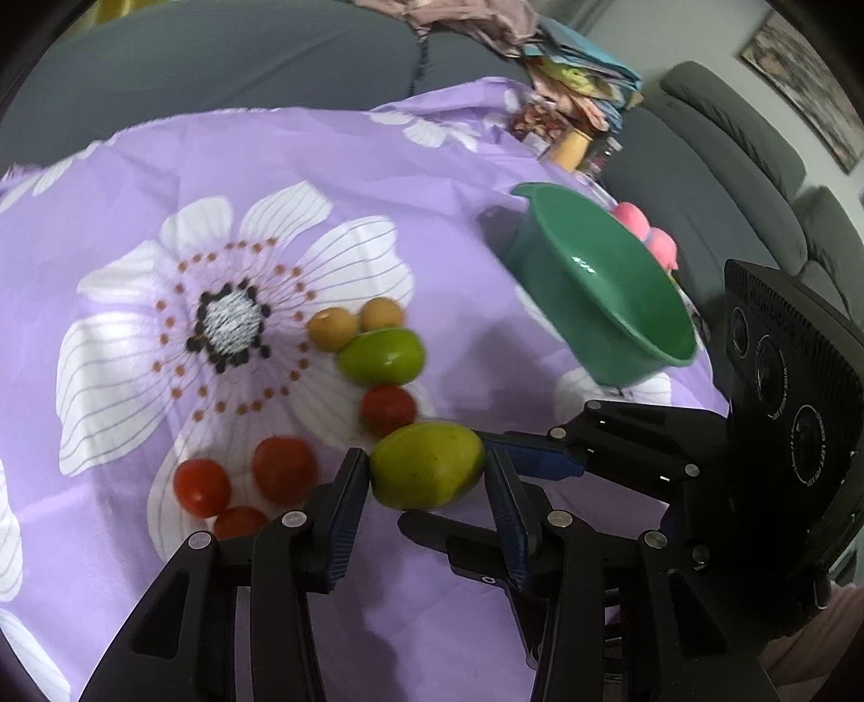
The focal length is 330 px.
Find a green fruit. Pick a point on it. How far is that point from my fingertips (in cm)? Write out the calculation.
Where the fingertips would meet: pixel (430, 457), depth ~ 13.1 cm
Green fruit: pixel (427, 464), depth ~ 10.9 cm
Ahead = object depth - fingertip depth = 10.9 - 13.1 = -2.2 cm
Right of the fingertips ~ -0.1 cm
Down from the fingertips ~ -0.3 cm
Total distance = sqrt(ahead**2 + right**2 + down**2) = sqrt((-2.2)**2 + (-0.1)**2 + (-0.3)**2) = 2.2 cm
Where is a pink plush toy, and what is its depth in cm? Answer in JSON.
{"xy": [625, 213], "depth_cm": 51.5}
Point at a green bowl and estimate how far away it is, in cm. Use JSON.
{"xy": [595, 247], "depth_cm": 32.4}
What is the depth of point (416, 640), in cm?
11.8
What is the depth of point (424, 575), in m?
0.14
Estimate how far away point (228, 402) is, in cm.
14.6
